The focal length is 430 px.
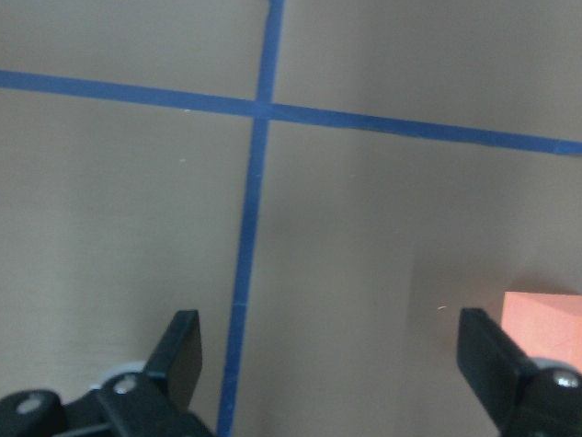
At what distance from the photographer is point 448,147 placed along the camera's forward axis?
0.275m

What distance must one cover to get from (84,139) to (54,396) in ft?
0.614

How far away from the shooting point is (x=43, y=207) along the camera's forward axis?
0.247m

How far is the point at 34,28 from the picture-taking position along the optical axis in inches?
9.74

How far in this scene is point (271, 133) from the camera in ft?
0.857

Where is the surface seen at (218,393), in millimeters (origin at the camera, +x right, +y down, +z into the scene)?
(-44, 106, 259)

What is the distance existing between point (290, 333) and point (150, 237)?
0.103 meters

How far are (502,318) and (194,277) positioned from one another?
0.660 ft

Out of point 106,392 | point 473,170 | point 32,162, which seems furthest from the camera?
point 473,170

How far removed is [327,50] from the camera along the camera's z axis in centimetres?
26.4

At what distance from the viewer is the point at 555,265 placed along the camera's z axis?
0.283 meters

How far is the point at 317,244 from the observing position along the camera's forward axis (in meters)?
0.266

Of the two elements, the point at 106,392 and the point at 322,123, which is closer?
the point at 106,392

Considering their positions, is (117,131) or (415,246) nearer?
(117,131)

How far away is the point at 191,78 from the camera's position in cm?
25.7

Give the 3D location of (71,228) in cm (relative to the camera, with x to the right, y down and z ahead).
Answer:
(-12.8, 0.6, 24.9)

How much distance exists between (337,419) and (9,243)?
223mm

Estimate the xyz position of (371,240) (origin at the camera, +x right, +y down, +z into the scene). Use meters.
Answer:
(0.051, 0.014, 0.270)

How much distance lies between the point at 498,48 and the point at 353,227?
15.1 centimetres

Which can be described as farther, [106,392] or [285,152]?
[285,152]

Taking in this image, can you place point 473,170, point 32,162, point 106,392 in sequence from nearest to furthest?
1. point 106,392
2. point 32,162
3. point 473,170

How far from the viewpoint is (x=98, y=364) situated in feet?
0.829

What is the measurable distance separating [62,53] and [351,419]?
282 mm
